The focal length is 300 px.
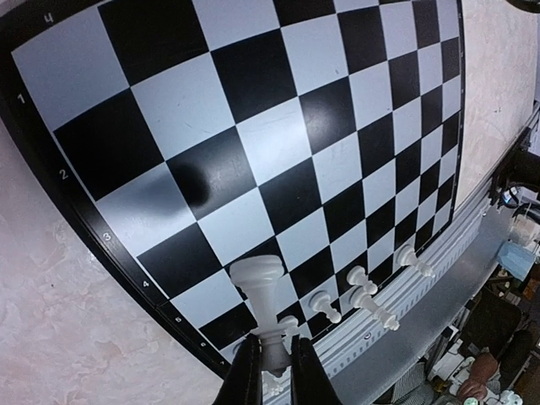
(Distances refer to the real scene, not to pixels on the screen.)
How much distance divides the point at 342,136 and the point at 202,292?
0.109m

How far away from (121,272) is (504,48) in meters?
0.439

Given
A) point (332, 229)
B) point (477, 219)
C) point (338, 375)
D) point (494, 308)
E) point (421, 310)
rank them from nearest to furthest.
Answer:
point (332, 229) → point (338, 375) → point (477, 219) → point (421, 310) → point (494, 308)

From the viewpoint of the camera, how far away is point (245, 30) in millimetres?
101

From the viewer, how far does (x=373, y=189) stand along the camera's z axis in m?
0.183

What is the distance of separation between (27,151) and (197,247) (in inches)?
3.33

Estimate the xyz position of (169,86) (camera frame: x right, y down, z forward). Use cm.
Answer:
(-3.6, -4.2, 9.7)

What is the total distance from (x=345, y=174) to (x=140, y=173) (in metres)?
0.108

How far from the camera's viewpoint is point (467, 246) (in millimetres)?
422

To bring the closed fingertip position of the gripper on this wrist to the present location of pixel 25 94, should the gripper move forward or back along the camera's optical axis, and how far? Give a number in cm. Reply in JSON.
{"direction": "back", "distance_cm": 2.3}

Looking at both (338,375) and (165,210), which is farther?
(338,375)

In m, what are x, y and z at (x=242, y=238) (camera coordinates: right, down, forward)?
(-0.014, 0.017, 0.145)

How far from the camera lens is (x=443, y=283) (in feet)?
1.403

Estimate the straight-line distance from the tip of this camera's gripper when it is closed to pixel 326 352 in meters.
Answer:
0.240

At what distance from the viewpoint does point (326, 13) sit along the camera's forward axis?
0.373 ft

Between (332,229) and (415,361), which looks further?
(415,361)

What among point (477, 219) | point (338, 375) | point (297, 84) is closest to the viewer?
point (297, 84)

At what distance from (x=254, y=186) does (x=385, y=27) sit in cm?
11.1

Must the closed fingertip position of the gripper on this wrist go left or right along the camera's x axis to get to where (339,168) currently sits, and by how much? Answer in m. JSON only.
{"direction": "right", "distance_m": 0.036}

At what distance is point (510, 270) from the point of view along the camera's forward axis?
0.621 m

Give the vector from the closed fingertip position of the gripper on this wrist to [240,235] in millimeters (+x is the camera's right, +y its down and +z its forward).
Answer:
(-16, -35, 50)

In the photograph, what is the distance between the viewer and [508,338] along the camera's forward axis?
129.2 cm

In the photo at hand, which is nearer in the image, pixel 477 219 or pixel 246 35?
pixel 246 35

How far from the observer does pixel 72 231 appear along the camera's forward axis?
4.48 inches

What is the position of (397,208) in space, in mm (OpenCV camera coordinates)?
(95, 4, 211)

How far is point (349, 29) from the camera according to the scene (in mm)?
123
